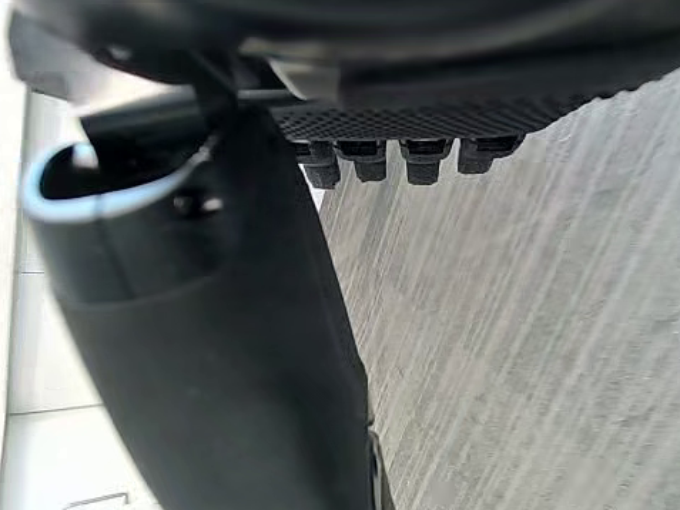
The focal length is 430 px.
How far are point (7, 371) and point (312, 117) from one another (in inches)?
52.65

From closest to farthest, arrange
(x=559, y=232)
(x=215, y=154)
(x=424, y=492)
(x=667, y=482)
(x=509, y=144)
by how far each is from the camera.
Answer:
(x=215, y=154) < (x=509, y=144) < (x=667, y=482) < (x=559, y=232) < (x=424, y=492)

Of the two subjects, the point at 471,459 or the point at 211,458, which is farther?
the point at 471,459

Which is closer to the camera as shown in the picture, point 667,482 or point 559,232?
point 667,482

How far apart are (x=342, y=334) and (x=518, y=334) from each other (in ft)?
2.634

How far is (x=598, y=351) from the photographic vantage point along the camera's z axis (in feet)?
2.154

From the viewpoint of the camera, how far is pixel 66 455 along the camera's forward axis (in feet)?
3.808

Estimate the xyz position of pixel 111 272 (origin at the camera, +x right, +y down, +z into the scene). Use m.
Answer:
(-0.024, 0.002, 0.050)

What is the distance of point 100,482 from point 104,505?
6.8 centimetres

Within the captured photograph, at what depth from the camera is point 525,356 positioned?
769 mm

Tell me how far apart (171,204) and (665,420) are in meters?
0.751

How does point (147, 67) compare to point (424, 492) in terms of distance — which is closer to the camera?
point (147, 67)

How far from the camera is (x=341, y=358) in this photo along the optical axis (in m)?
0.067

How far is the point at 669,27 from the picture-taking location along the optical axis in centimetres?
4.2

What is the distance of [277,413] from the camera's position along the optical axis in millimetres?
60

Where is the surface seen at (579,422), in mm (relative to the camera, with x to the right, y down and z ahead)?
(398, 280, 673)

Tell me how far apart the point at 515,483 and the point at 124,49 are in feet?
2.981

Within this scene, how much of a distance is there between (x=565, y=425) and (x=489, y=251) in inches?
13.81

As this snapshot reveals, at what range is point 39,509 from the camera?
1.017 m

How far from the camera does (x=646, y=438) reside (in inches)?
23.04

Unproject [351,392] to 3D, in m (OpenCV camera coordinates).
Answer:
(0.002, 0.022, 0.069)

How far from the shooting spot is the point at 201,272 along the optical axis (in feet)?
0.169

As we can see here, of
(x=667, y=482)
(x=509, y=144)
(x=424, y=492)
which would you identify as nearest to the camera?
(x=509, y=144)
